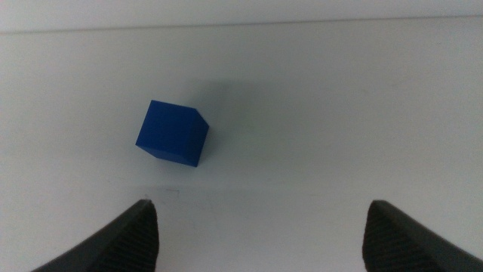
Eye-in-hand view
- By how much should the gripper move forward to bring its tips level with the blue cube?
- 21.0 centimetres
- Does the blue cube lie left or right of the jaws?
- left
